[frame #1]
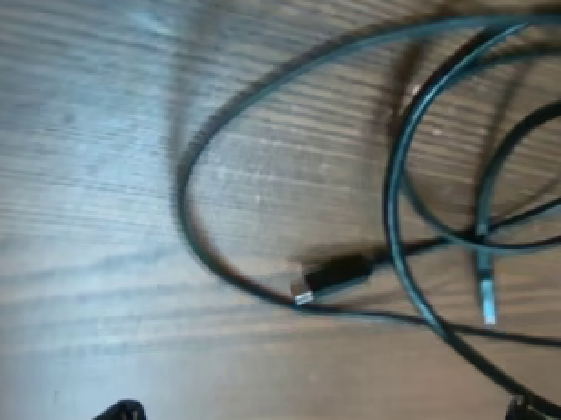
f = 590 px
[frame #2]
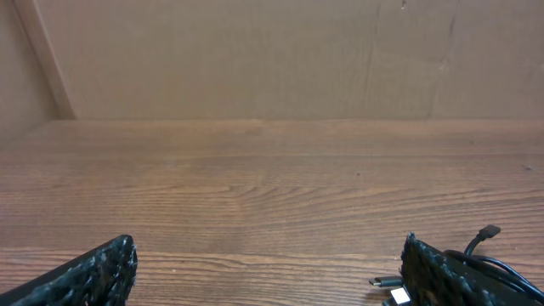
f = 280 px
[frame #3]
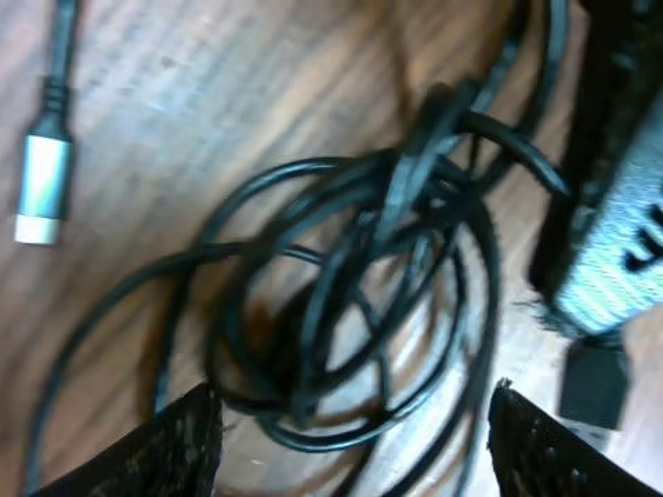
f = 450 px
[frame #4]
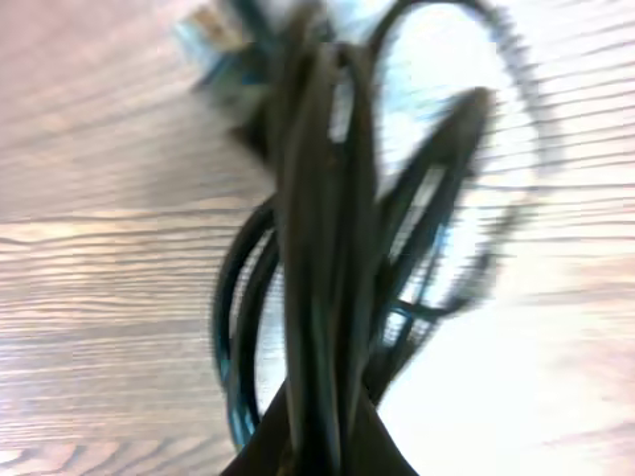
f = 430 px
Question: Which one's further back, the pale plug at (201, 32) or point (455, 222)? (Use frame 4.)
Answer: point (455, 222)

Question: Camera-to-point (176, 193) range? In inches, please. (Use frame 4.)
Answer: 9.3

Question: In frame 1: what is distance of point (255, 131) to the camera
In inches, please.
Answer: 7.1

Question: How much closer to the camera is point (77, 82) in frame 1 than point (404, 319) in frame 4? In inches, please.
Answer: 3.9

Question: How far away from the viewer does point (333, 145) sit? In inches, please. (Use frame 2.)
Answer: 19.8

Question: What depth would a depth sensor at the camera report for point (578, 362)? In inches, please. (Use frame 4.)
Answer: 10.6

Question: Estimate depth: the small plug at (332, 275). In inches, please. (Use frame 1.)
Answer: 9.1

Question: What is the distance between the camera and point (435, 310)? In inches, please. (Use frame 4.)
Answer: 10.1

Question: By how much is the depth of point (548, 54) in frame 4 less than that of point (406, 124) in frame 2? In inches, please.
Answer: 14.2

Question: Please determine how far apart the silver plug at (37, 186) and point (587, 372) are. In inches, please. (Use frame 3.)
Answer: 5.9

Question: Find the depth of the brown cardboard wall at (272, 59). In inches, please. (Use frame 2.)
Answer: 22.0

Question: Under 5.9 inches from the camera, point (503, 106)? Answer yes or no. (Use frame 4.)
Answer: no

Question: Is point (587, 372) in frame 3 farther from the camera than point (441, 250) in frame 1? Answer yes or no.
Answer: no

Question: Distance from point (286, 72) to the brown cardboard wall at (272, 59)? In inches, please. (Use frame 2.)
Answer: 1.5

